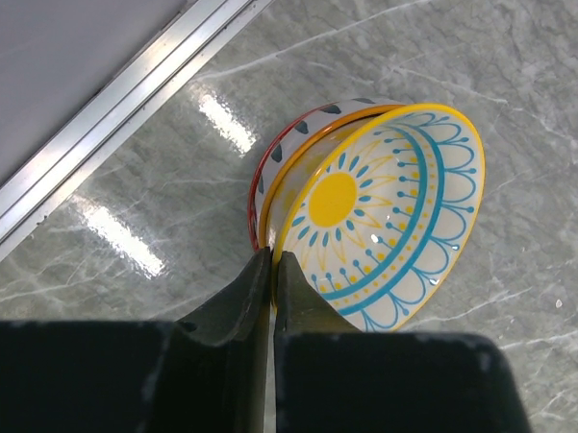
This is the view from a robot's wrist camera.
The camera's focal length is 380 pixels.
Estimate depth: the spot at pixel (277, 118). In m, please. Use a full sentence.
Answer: By my estimate, the spot at pixel (277, 118) is 0.242 metres from the camera.
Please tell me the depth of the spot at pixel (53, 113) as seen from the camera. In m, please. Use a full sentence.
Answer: Measured from the camera, the spot at pixel (53, 113) is 0.213 metres away.
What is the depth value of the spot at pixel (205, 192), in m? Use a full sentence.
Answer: Measured from the camera, the spot at pixel (205, 192) is 0.240 metres away.
